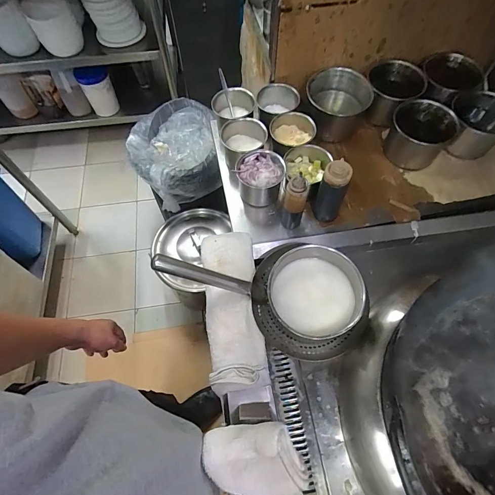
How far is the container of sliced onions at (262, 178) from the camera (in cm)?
78.9
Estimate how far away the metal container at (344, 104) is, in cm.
87.5
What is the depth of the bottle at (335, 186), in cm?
71.5
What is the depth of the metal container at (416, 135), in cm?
82.5
